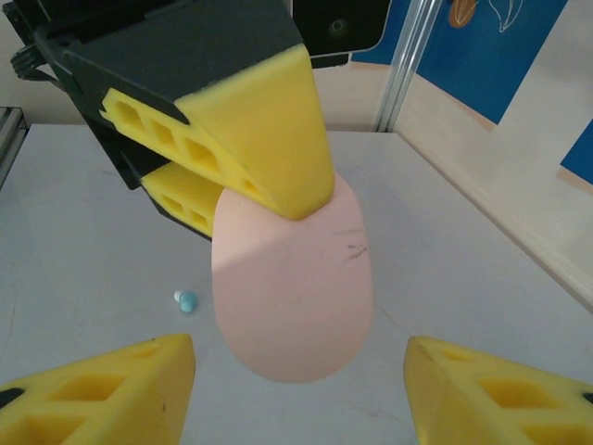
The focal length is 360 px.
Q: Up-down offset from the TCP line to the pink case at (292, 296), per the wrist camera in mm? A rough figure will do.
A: up 19mm
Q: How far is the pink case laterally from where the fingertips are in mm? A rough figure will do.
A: left 2mm
